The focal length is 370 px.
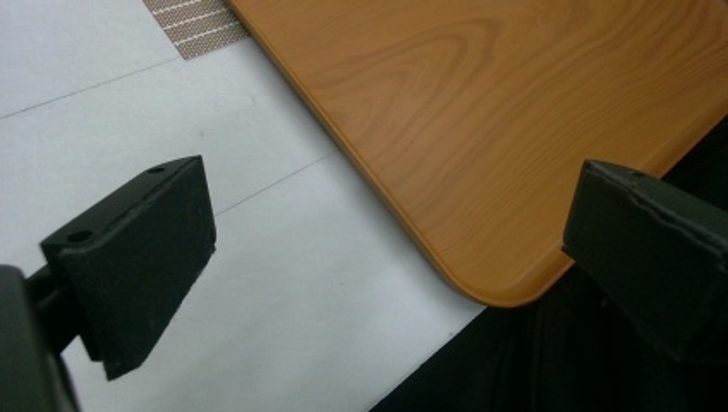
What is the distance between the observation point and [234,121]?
191 mm

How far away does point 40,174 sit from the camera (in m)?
0.16

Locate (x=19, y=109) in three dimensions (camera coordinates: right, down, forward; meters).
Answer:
(-0.159, -0.045, 0.171)

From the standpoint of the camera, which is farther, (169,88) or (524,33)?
(524,33)

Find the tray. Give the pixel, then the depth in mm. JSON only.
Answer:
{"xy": [479, 155], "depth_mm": 207}

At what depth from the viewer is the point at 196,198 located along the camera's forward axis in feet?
0.27

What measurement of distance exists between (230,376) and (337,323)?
46 mm

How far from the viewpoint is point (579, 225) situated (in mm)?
84

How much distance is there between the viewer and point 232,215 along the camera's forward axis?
0.17 meters

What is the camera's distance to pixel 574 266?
0.19 m

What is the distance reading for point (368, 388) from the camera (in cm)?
15.3

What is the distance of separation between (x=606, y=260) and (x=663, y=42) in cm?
30.3

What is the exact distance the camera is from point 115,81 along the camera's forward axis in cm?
18.7

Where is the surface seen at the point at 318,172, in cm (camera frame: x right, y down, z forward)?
(-2.3, -1.7, 18.9)

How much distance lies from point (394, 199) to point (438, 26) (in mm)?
133

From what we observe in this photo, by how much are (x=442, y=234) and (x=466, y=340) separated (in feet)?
0.16

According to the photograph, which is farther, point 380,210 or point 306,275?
point 380,210

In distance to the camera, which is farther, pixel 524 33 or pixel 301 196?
pixel 524 33
